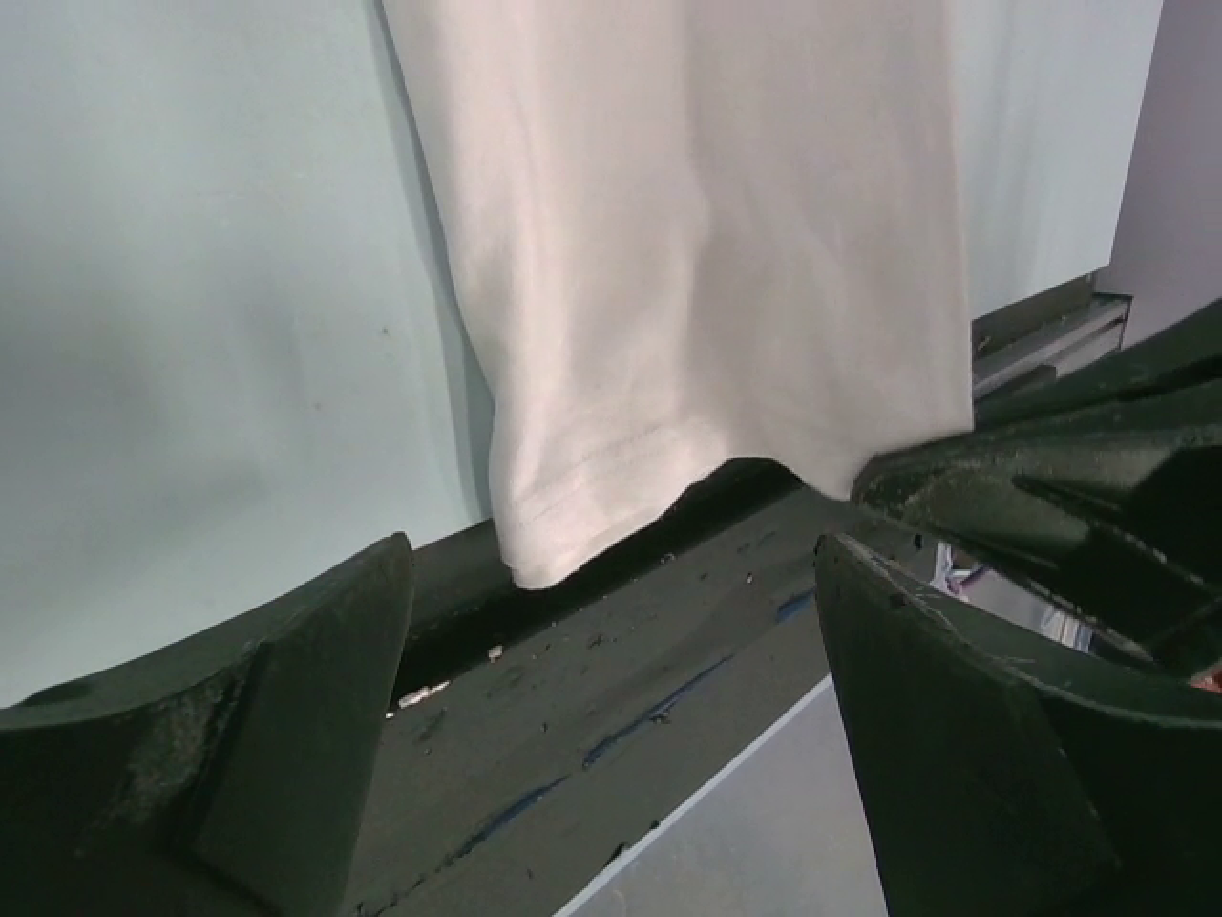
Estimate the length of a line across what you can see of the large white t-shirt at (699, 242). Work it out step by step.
Real size ≈ 11.6 cm
Edges: (459, 294), (955, 188)
Size in pixels = √((955 − 459)² + (294 − 188)²) = 507 px
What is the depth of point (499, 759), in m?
0.23
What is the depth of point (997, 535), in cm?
18.1
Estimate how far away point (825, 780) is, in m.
0.43
